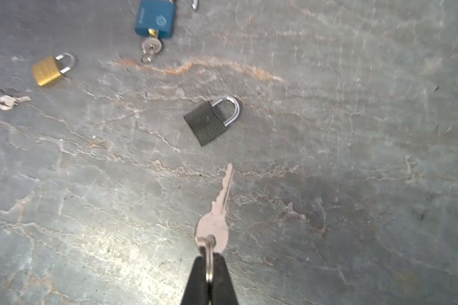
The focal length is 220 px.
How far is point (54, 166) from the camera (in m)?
0.22
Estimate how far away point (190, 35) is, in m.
0.24
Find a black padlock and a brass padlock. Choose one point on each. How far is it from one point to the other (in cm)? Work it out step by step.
Black padlock: at (207, 126), depth ≈ 20.5 cm
Brass padlock: at (46, 71), depth ≈ 23.3 cm
Offset across the image ≈ 17.6 cm
Depth offset = 23.3 - 20.5 = 2.8 cm
Total distance = √(offset across the image² + depth offset²) = √(17.6² + 2.8²) = 17.8 cm
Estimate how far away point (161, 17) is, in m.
0.23
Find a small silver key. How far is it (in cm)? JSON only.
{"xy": [151, 45], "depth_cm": 23.8}
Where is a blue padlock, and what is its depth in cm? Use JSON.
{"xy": [155, 13], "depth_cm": 23.4}
